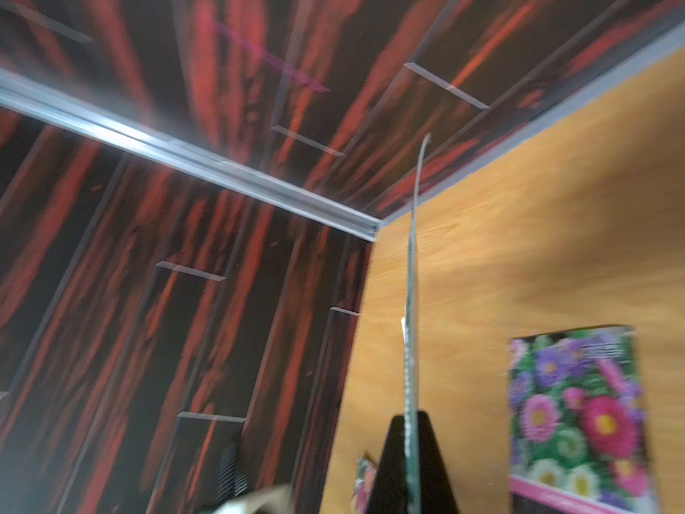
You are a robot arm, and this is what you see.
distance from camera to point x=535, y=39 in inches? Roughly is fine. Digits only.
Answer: 11
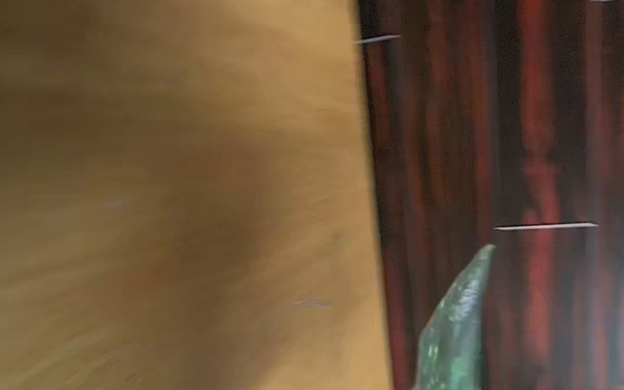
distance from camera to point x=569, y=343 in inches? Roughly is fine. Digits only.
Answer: 17
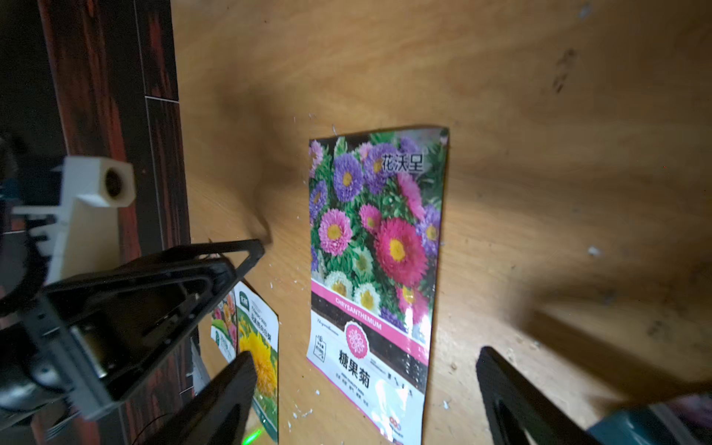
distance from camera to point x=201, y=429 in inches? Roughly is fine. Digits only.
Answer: 3
